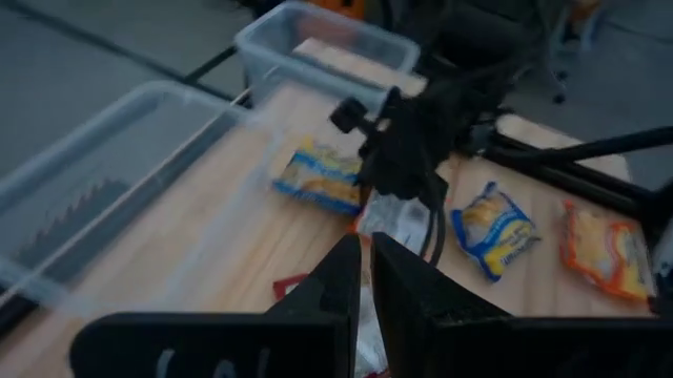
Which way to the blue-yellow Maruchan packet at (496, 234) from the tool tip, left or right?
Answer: Right.
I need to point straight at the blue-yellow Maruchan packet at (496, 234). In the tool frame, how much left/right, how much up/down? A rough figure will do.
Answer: 8 in to the right and 7 in down.
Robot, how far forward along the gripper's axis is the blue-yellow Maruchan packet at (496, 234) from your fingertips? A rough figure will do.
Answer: Roughly 13 in.
